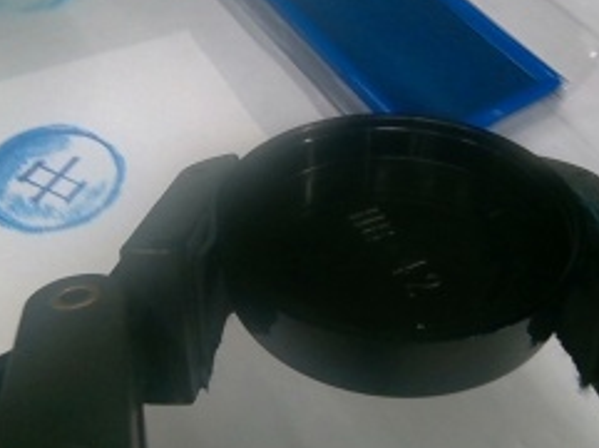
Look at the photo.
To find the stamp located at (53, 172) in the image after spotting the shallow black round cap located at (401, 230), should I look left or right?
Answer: left
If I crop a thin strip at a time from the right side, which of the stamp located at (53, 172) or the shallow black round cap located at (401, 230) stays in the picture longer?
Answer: the stamp
